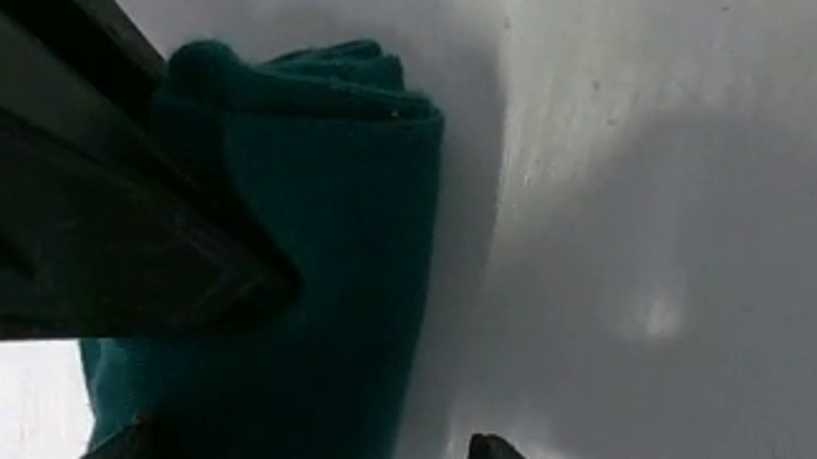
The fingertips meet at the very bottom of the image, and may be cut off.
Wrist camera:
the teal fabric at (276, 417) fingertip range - 0.9 cm.
